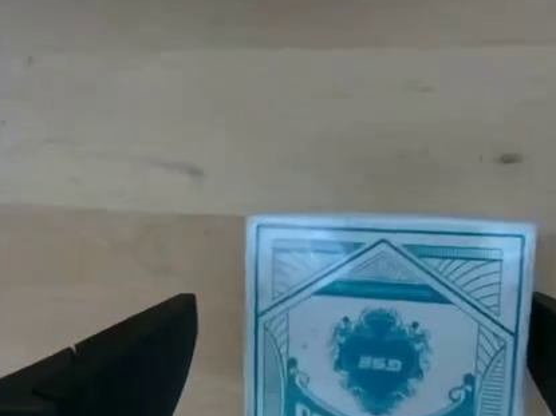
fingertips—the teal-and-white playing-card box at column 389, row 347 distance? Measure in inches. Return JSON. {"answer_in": 0.7}
